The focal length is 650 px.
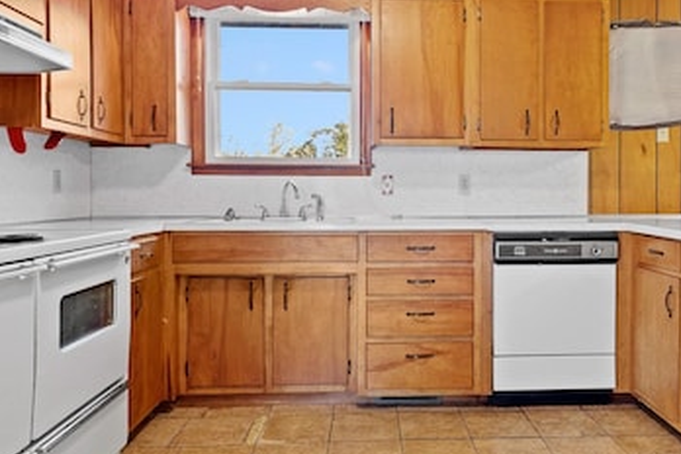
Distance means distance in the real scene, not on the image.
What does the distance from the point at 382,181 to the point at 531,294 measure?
1076mm

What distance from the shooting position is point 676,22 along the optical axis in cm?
363

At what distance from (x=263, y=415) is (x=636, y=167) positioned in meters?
2.55

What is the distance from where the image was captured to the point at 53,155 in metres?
3.33

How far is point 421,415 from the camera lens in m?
3.11

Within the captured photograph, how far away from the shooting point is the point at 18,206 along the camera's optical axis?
303 centimetres

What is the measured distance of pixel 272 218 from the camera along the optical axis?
3.63 m

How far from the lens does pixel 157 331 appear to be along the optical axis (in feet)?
10.3

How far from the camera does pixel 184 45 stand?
355 cm

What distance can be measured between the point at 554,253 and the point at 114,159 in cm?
244

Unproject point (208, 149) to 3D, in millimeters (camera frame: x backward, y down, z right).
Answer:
(-3726, -442, -733)

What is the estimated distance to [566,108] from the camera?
338 cm

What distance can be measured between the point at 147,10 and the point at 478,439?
2.68 meters

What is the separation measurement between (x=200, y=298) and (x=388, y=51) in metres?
1.59

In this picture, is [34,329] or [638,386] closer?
[34,329]

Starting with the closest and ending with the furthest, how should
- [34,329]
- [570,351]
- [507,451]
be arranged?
1. [34,329]
2. [507,451]
3. [570,351]

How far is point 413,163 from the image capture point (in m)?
3.68

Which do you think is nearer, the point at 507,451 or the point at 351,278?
the point at 507,451

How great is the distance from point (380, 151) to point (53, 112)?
1677mm

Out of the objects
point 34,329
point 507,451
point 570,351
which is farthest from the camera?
point 570,351

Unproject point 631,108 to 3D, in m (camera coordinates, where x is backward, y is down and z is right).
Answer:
(-3.66, -0.71, 1.73)

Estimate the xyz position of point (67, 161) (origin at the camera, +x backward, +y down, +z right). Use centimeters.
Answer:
(-347, -34, -139)

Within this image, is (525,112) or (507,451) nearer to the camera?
(507,451)
